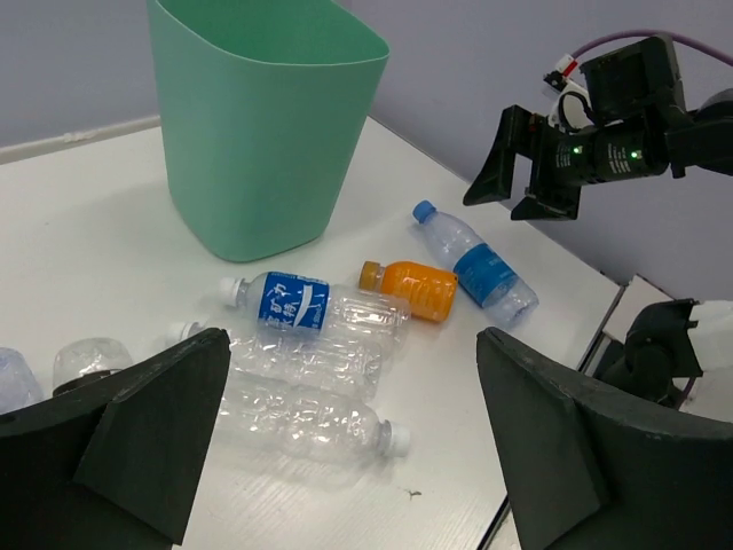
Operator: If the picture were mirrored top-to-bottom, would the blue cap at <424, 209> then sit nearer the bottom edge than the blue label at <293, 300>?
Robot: yes
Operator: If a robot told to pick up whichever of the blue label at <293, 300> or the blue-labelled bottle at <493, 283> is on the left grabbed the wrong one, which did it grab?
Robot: the blue-labelled bottle
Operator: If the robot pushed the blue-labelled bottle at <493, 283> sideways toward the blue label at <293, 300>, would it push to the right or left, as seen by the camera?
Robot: left
